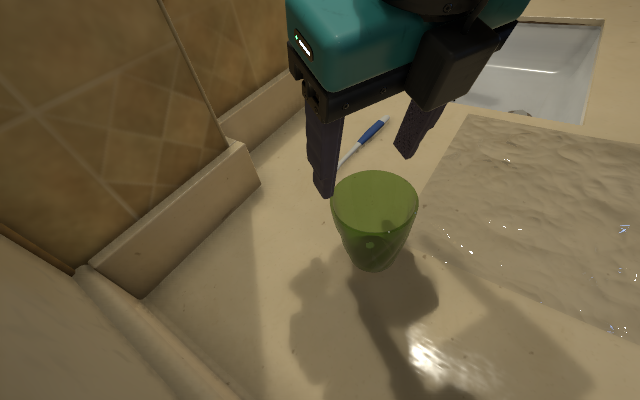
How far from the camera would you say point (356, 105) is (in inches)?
6.20

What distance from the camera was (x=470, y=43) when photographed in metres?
0.130

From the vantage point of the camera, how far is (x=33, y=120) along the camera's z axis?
0.235 meters

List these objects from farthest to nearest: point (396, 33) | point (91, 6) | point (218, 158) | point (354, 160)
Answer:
point (354, 160) → point (218, 158) → point (91, 6) → point (396, 33)

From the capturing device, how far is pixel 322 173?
230mm

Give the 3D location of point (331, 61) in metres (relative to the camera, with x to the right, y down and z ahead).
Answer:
(0.005, -0.059, 0.124)

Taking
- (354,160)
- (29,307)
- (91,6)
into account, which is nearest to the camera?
(29,307)

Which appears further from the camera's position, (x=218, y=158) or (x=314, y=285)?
(x=218, y=158)

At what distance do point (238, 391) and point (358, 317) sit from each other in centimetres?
13.5

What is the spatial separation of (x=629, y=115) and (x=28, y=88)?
74.5cm

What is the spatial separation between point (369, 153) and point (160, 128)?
0.997 ft

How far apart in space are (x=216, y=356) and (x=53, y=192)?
0.219 m

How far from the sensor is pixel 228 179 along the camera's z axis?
15.99 inches

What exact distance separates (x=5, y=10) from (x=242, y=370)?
346 mm

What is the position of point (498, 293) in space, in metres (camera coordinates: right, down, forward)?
(0.186, 0.097, 0.302)

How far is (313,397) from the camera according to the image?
0.265 meters

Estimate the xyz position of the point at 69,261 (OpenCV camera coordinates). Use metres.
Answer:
(-0.252, 0.062, 0.292)

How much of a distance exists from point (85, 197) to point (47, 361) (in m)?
0.214

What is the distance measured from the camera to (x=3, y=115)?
221mm

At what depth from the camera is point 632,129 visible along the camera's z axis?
1.413 feet

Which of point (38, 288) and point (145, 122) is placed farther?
point (145, 122)

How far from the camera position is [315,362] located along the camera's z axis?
0.932 feet

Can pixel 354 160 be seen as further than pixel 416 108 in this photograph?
Yes
